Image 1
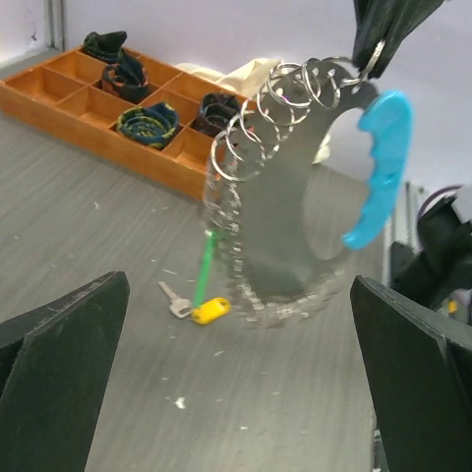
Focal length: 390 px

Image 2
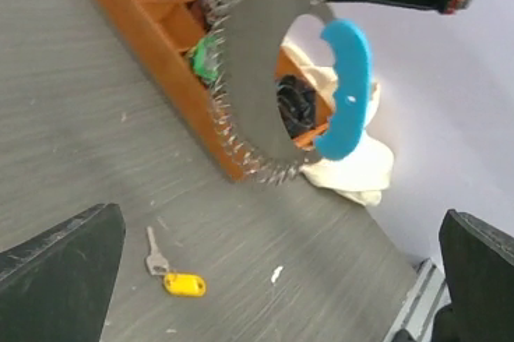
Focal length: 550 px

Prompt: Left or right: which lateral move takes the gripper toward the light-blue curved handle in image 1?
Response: Right.

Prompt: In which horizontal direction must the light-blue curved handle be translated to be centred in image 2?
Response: Left.

